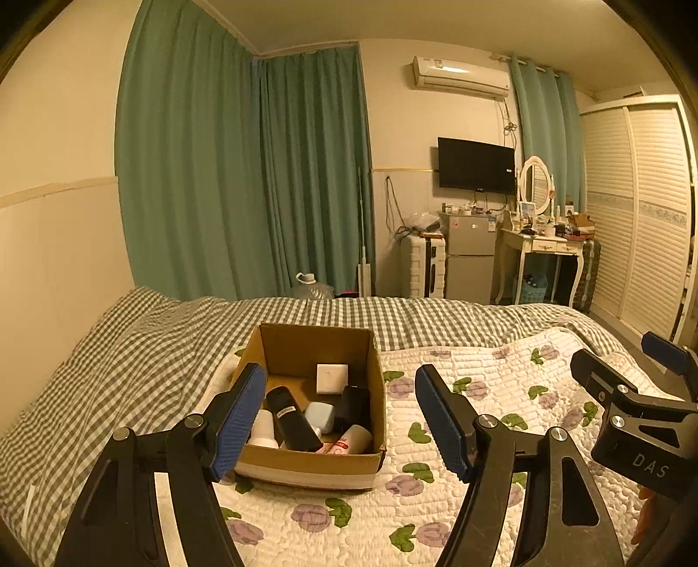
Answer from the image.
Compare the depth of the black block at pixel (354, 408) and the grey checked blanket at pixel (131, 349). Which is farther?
The grey checked blanket
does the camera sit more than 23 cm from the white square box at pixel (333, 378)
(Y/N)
Y
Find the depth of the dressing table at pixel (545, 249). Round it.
160 cm
